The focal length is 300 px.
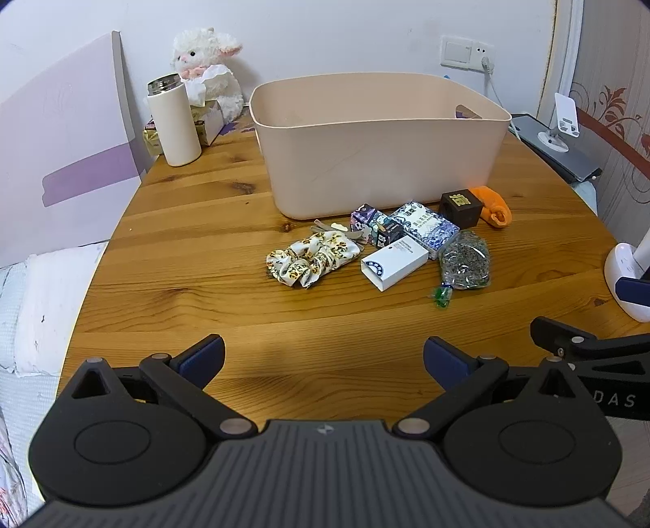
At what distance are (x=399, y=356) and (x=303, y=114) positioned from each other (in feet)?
1.154

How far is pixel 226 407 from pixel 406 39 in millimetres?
790

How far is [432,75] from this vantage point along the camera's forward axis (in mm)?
380

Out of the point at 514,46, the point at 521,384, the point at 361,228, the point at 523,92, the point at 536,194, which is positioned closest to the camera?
the point at 521,384

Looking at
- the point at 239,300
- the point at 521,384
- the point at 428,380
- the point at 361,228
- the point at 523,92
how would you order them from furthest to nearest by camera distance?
the point at 523,92 → the point at 361,228 → the point at 239,300 → the point at 428,380 → the point at 521,384

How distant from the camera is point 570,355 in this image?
10.1cm

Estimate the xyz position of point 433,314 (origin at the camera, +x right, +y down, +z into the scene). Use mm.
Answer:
(91, 40, 243)

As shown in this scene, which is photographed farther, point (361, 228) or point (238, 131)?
point (238, 131)

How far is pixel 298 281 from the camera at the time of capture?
0.274 metres

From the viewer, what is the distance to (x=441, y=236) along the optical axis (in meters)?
0.274

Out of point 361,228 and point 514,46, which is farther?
point 514,46

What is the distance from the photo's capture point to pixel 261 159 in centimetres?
43.2

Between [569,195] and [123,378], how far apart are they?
1.863 feet

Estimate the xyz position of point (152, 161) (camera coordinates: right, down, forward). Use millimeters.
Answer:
(-455, -279, 673)

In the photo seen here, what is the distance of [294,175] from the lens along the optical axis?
0.273m

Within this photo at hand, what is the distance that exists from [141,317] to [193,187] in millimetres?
217

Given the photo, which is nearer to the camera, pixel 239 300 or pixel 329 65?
pixel 239 300

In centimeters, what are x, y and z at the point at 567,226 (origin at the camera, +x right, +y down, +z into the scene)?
(32.9, -5.5, 31.6)

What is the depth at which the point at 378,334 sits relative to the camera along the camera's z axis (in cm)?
23.4

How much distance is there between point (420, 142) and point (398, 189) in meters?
0.058

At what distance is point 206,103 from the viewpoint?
479 millimetres

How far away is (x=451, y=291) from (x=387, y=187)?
4.89 inches

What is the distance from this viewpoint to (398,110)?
0.420m
